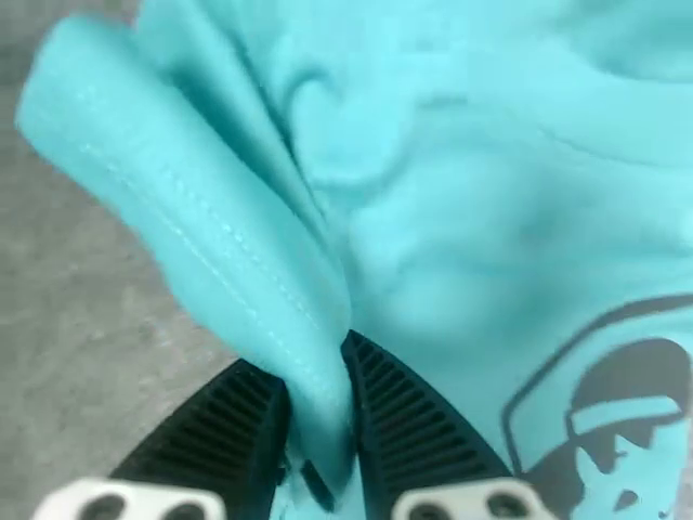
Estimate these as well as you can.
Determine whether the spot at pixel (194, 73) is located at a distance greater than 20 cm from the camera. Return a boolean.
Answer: False
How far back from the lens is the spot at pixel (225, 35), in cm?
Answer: 11.5 cm.
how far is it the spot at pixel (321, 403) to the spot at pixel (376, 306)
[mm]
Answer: 33 mm.
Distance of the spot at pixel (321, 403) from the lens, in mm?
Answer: 111 mm.
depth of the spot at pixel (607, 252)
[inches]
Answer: 5.2 in.
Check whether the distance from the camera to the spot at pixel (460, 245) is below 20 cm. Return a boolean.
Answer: True
